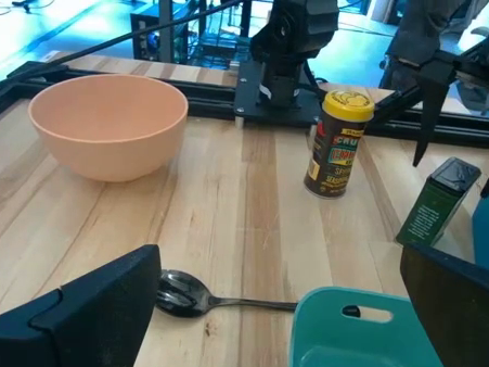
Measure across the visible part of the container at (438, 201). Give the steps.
Actual span ≈ 3.3 cm
Opposite edges: (420, 193), (453, 215)
Apparent span = √((453 - 420)² + (215 - 193)²) = 40 px
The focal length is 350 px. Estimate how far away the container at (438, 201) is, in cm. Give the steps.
Depth = focal length · actual span / apparent span = 350 · 3.3 / 40 = 28.9 cm
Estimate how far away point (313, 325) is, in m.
0.234
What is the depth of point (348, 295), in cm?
22.5
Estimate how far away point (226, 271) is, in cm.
30.1
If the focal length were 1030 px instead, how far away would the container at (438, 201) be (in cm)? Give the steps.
Depth = focal length · actual span / apparent span = 1030 · 3.3 / 40 = 85.0 cm
